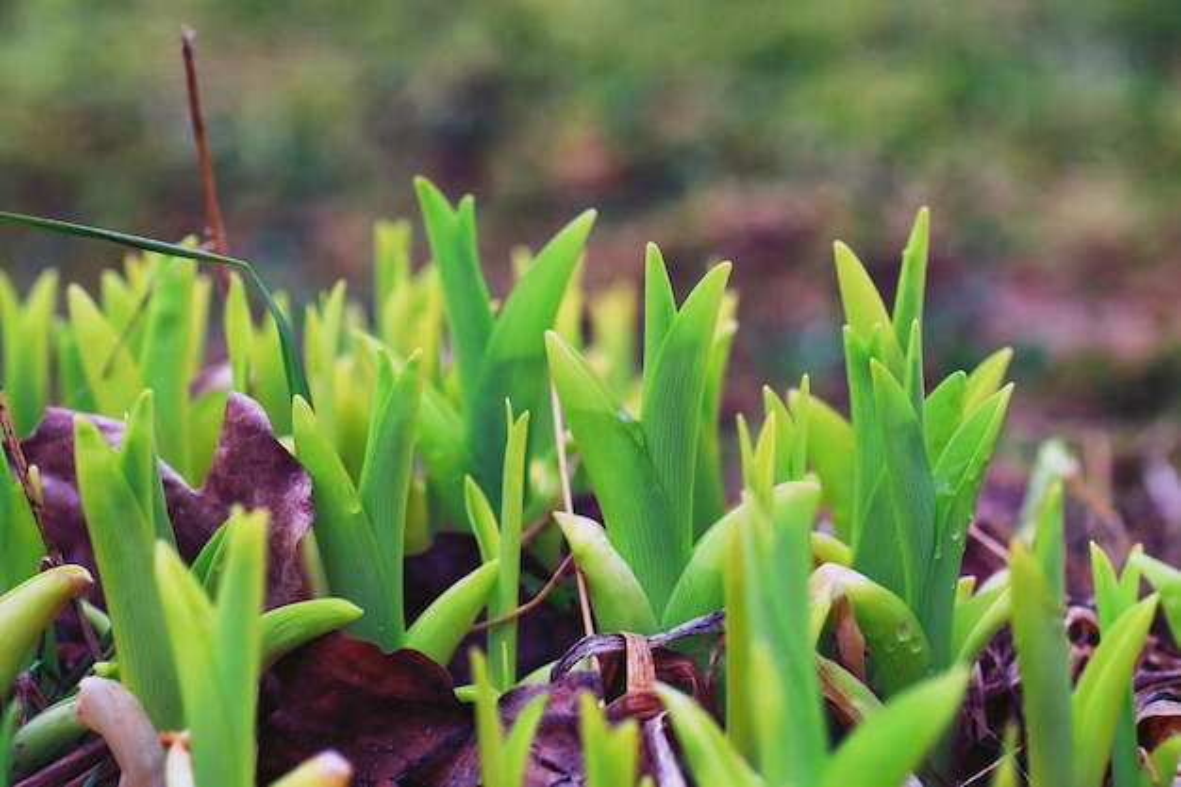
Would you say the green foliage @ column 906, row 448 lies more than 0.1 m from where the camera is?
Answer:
yes
